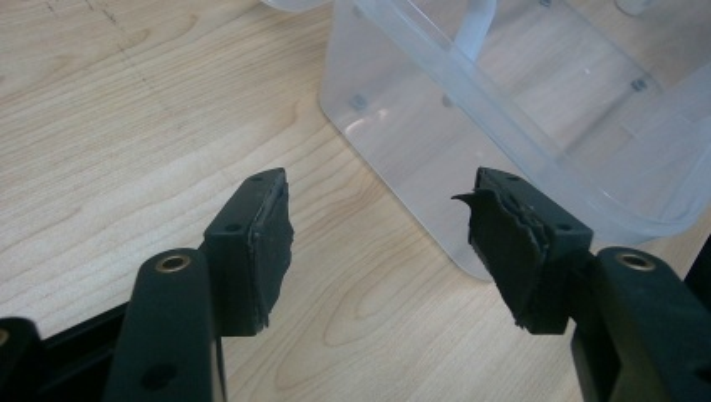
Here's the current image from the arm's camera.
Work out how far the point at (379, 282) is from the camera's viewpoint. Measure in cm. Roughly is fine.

20

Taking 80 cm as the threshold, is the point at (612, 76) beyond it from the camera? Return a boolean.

False

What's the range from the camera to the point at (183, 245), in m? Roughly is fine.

0.19

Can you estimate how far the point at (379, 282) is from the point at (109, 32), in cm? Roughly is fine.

23

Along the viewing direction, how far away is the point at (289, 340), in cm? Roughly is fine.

18

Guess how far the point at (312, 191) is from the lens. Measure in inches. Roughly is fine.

9

